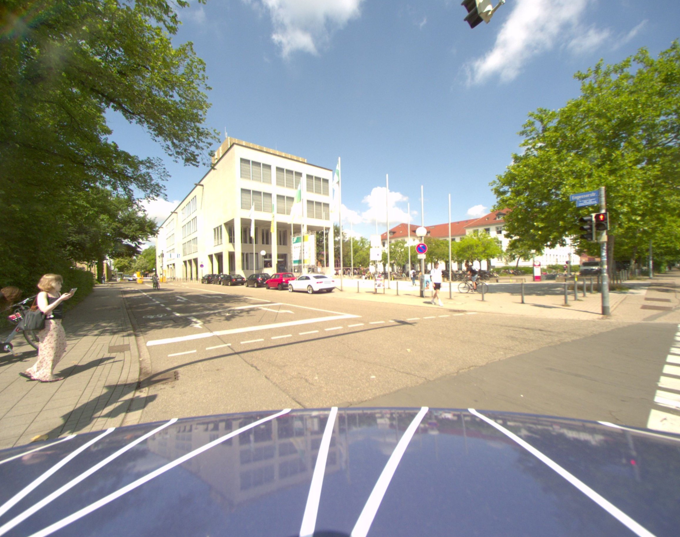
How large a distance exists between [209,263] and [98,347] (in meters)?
44.9

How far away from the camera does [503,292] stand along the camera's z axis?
15.4 m

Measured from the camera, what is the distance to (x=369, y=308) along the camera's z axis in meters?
11.5

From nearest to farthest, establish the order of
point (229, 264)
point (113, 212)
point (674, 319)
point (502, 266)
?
point (674, 319) → point (113, 212) → point (229, 264) → point (502, 266)

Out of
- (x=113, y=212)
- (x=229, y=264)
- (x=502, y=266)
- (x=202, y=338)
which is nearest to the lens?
(x=202, y=338)

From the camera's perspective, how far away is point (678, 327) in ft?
22.3

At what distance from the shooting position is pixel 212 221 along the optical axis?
4463 centimetres

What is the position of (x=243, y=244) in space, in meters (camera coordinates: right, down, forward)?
(-15.31, -3.79, 42.00)

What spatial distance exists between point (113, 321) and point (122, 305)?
6.45 meters

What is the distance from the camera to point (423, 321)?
8196 millimetres

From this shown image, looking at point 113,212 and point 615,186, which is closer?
point 615,186

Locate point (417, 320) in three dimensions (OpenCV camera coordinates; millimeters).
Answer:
(2357, 1622, 8227)

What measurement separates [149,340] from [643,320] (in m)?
13.6

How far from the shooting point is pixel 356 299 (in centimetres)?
1497

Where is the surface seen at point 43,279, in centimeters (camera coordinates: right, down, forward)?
(-1050, 41, 921)

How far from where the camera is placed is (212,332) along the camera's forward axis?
7718 mm

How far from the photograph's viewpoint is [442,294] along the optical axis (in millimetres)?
16192

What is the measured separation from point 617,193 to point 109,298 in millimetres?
28906

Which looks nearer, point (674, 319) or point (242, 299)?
point (674, 319)

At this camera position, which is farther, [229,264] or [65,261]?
[229,264]

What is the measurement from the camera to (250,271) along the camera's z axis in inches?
1676

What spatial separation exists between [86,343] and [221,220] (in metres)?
38.1

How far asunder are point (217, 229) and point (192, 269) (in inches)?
1301
